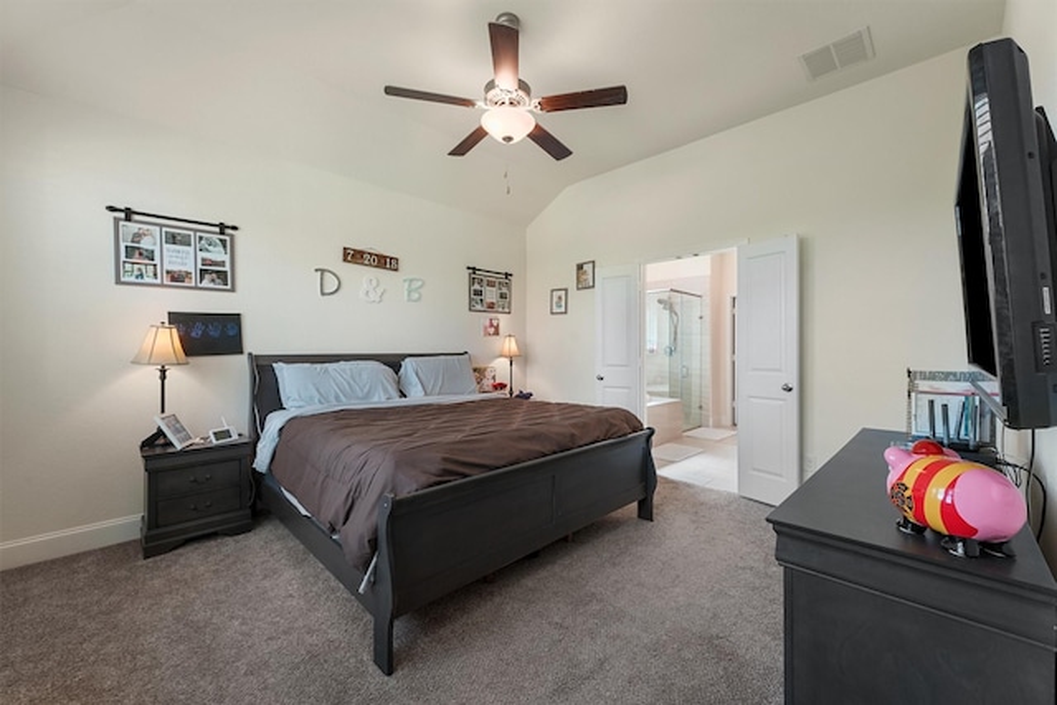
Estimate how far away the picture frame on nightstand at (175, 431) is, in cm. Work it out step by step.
Endpoints: (162, 414), (187, 447)
Real size ≈ 26.6 cm
Size in pixels = √((187 − 162)² + (447 − 414)²) = 41 px
Focal length ≈ 430 px
Depth = focal length × real size ÷ size in pixels = 430 × 26.6 ÷ 41 = 279.0 cm
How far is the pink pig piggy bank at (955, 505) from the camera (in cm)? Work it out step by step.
Endpoints: (884, 457), (1026, 523)
Real size ≈ 28.2 cm
Size in pixels = √((1026 − 884)² + (523 − 457)²) = 157 px
Depth = focal length × real size ÷ size in pixels = 430 × 28.2 ÷ 157 = 77.2 cm
